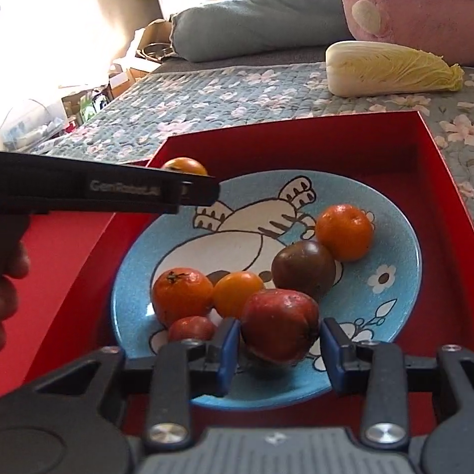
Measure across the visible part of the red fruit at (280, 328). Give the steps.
Physical size ≈ 2.8 cm
Endpoints: (280, 288), (280, 363)
Size in pixels = 363 − 288 = 75 px
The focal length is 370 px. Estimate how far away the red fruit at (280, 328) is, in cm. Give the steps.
Distance from the camera = focal length × physical size ÷ size in pixels = 370 × 2.8 ÷ 75 = 13.8 cm
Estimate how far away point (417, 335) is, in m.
0.20
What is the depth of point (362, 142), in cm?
31.4
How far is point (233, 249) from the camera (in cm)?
28.7
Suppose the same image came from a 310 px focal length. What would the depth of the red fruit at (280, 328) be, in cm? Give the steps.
Distance from the camera = focal length × physical size ÷ size in pixels = 310 × 2.8 ÷ 75 = 11.6 cm
